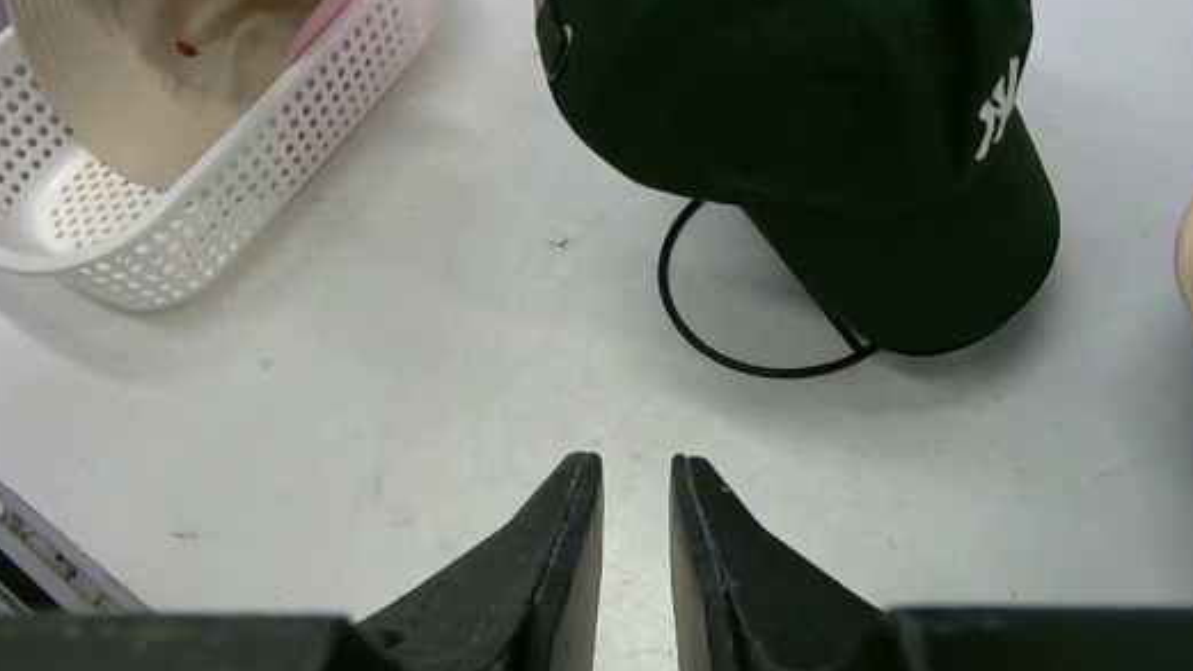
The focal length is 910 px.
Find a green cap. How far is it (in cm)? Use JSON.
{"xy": [786, 5], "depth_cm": 28.0}
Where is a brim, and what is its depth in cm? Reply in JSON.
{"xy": [928, 280], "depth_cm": 37.7}
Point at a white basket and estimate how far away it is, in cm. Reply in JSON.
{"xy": [3, 182], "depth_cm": 61.4}
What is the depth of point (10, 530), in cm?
50.4
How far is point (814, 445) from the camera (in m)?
0.44
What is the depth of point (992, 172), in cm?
36.6
